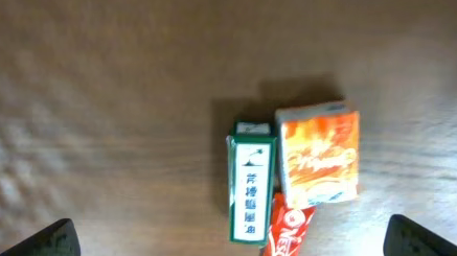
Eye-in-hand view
Q1. From the camera's perspective, if the gripper moves sideways to knock the red packet at pixel column 290, row 219 aside, is the gripper side closest to the red packet at pixel column 290, row 219 its left or right?
[A] left
[B] right
A1. B

Q2. If the gripper moved a little to the right in this view, would it get closer to the red packet at pixel column 290, row 219?
[A] yes
[B] no
A2. A

